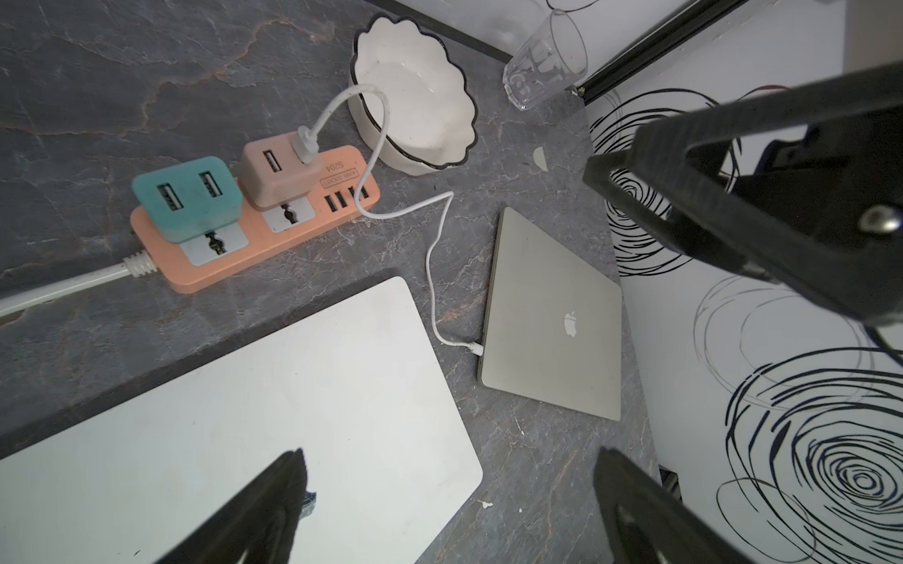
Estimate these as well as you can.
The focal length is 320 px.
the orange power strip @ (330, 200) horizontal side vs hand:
left
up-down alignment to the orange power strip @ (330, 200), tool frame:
up: 0.031 m
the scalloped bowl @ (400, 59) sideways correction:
left: 0.050 m
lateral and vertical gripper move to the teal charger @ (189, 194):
left: 0.129 m, then up: 0.055 m
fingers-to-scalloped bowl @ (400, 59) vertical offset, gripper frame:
up: 0.137 m
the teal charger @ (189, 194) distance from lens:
0.157 m
